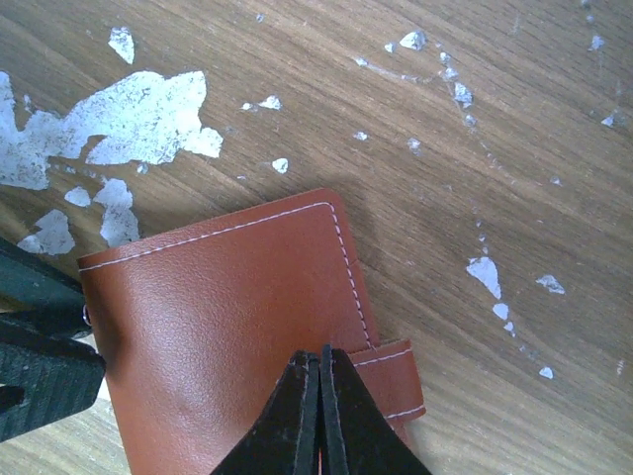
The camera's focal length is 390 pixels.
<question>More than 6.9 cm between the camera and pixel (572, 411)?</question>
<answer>Yes</answer>
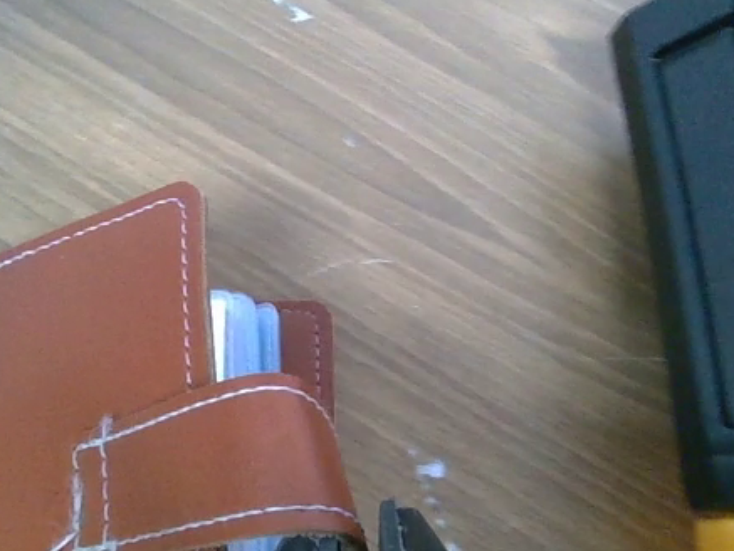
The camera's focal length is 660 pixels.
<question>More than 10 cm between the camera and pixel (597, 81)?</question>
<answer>Yes</answer>
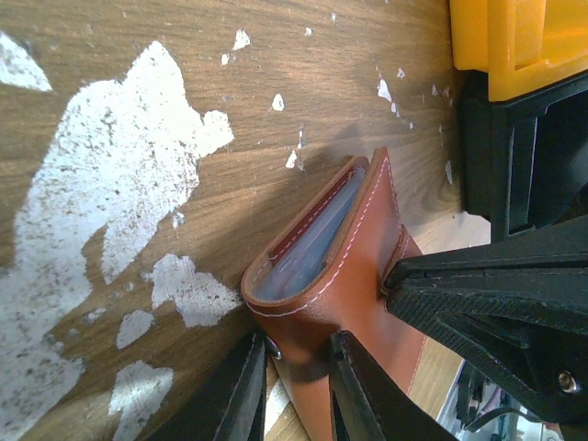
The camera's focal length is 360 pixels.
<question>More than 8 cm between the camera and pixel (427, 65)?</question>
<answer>Yes</answer>
